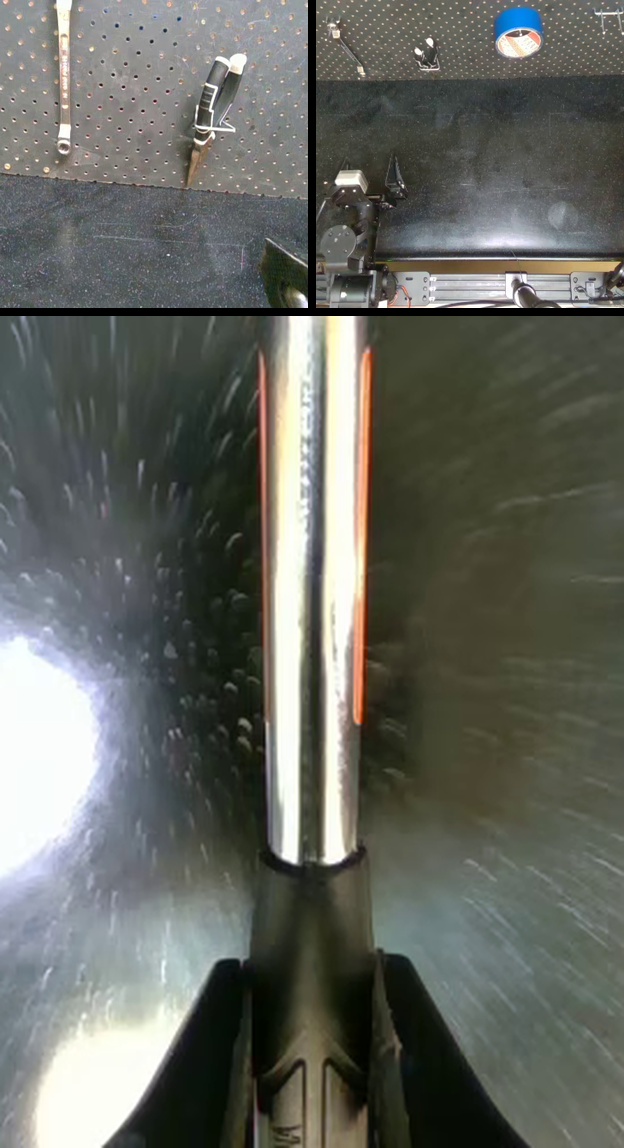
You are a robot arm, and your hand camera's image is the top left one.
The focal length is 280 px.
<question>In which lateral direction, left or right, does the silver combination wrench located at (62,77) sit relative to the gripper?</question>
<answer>left</answer>
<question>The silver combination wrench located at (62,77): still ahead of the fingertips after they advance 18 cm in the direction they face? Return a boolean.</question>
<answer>true</answer>
